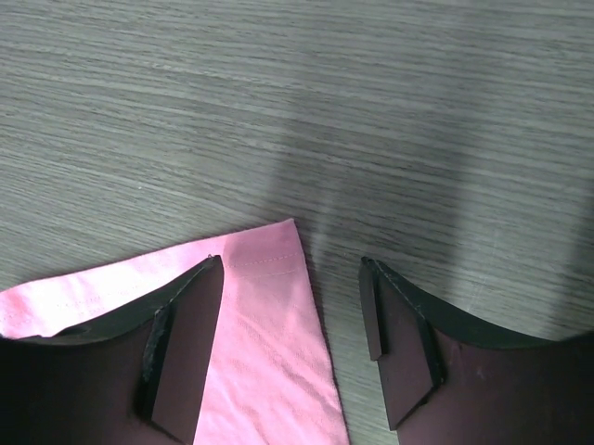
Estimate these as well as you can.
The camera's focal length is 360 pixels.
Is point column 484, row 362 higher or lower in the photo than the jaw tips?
lower
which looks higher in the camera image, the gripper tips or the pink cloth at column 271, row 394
the gripper tips
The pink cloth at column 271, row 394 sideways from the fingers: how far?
1.0 cm to the left
